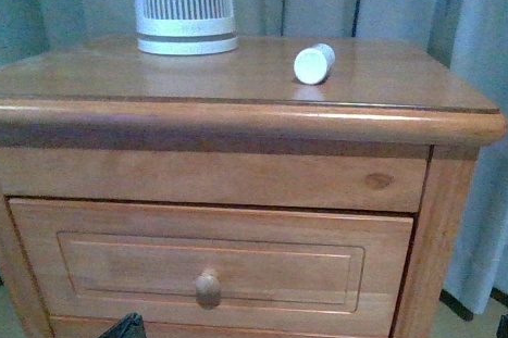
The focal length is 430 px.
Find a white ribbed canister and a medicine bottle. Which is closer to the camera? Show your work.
White ribbed canister: pixel (184, 9), depth ≈ 50.7 cm
Medicine bottle: pixel (313, 63), depth ≈ 38.0 cm
Compare the depths: 38.0 < 50.7
Answer: medicine bottle
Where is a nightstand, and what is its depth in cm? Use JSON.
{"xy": [261, 120], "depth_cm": 33.5}
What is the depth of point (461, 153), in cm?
35.1
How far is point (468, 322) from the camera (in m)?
0.869
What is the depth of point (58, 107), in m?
0.340
